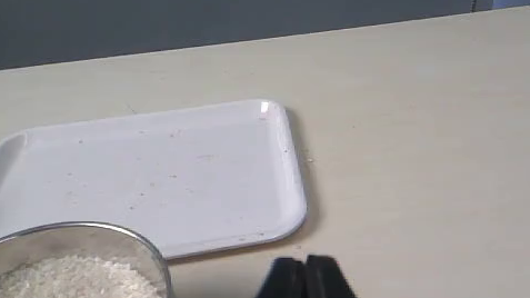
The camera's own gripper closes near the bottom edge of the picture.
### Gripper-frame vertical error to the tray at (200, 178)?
In the tool frame, the vertical correction needed to align with the tray at (200, 178) is 0.108 m down.

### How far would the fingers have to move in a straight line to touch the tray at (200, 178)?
Right now, the tray is 0.343 m from the gripper tips.

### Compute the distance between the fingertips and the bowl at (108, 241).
The separation between the fingertips and the bowl measures 0.229 m.

